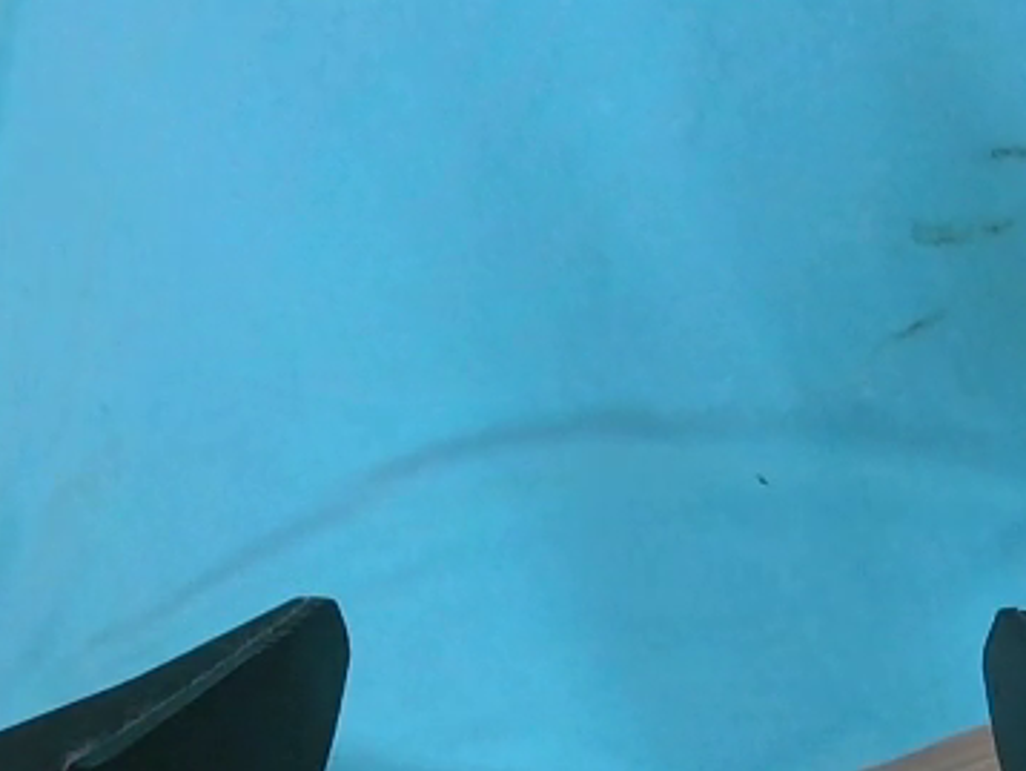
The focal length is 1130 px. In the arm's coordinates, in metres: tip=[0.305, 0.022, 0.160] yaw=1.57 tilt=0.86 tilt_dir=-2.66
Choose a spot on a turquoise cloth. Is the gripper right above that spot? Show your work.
Turquoise cloth: at (683, 259)
Spot straight below the gripper: (946, 495)
Offset right in the picture ≈ -0.071 m
Offset up in the picture ≈ 0.059 m
Picture right, in the arm's axes = (cos(yaw), sin(yaw)) = (cos(1.57), sin(1.57)) = (0.001, 1.000)
Picture up, in the arm's axes = (-sin(yaw), cos(yaw)) = (-1.000, 0.001)
Move = offset right × picture right + offset up × picture up = -0.071 × (0.001, 1.000) + 0.059 × (-1.000, 0.001) = (-0.059, -0.071) m
Goal = tip + move = (0.305, 0.022) + (-0.059, -0.071) = (0.246, -0.049) m
Length of the move = √((-0.059)² + (-0.071)²) = 0.092 m
Lined up (within 0.02 m)? 0.092 ≥ 0.02, so no
